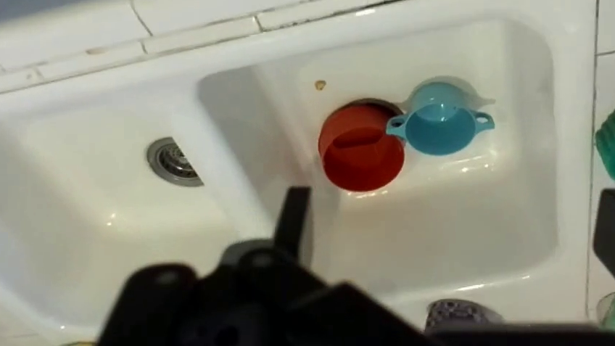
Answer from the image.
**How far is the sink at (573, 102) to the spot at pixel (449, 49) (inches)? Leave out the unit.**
8.8

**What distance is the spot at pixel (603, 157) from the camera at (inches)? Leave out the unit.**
19.8

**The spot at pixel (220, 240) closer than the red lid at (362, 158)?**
no

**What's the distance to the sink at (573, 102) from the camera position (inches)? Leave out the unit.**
19.0

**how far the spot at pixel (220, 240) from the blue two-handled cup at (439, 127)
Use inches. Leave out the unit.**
17.0

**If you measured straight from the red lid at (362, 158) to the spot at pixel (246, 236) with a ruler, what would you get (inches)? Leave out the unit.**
8.5

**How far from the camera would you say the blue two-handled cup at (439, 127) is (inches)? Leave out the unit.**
29.3

